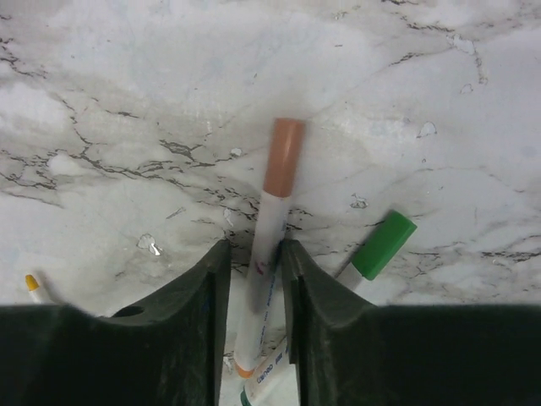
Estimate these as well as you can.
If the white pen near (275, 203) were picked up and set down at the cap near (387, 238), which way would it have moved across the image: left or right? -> right
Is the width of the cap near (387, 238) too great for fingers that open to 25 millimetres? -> no
